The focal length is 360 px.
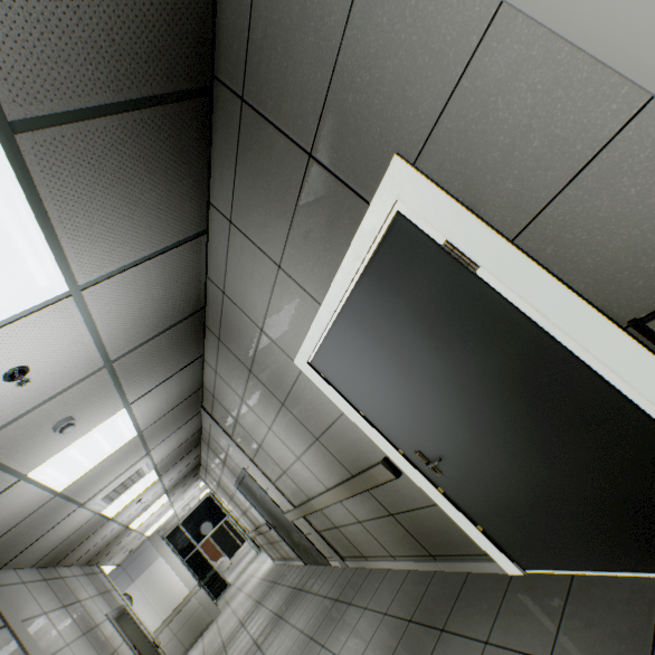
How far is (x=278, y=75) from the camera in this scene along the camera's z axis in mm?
1637

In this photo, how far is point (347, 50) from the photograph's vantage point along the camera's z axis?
4.56 ft

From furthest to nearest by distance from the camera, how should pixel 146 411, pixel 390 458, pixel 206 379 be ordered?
pixel 206 379 → pixel 146 411 → pixel 390 458

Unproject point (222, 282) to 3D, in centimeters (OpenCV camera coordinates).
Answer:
(-89, -38, 304)

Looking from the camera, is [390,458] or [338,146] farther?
[390,458]

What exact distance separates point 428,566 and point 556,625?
1.57 m

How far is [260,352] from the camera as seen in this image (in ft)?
10.8

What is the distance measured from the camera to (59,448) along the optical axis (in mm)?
3290

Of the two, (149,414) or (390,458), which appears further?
(149,414)

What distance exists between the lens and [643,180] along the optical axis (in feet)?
3.46

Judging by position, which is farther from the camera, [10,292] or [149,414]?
[149,414]

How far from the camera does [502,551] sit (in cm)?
247

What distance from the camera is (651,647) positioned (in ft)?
5.07

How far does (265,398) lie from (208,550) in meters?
27.4

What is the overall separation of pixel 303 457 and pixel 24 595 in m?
3.93

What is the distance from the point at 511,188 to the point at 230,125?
59.9 inches

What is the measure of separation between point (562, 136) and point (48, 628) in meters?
6.68

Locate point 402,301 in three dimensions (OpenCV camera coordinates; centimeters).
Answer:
(39, -13, 185)

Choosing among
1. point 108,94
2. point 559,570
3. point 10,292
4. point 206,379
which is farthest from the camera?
point 206,379

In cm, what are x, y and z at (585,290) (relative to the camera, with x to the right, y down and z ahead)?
(92, -13, 130)

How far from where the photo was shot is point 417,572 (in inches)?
140

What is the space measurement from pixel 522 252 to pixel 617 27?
635mm

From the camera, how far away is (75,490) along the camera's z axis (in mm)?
4242
